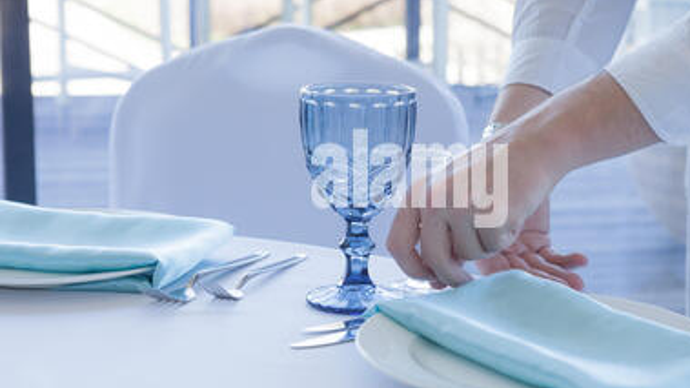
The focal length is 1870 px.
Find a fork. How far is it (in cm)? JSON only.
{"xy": [202, 274], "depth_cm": 148.9}
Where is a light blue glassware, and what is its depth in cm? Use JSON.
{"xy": [355, 172], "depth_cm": 142.0}
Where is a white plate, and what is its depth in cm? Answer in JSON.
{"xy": [479, 377], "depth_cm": 123.3}
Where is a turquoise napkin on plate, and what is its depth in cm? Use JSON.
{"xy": [576, 345], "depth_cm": 127.2}
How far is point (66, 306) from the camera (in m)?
1.427
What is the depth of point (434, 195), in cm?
136.9
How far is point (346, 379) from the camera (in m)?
1.271
